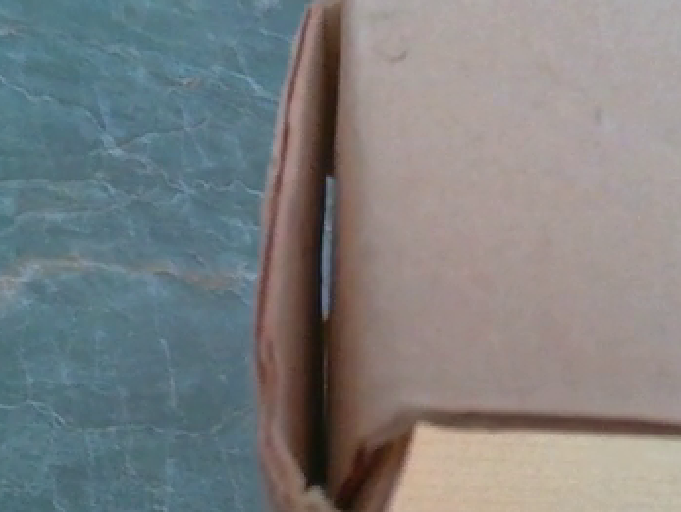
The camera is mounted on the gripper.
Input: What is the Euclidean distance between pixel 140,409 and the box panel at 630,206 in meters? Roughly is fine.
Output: 0.19 metres
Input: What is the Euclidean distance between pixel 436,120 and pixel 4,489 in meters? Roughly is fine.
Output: 0.17 metres
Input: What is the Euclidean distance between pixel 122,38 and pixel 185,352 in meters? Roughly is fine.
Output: 0.13 metres
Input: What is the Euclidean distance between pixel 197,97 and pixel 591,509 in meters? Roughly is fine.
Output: 0.23 metres
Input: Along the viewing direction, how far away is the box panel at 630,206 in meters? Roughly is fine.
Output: 0.05 metres
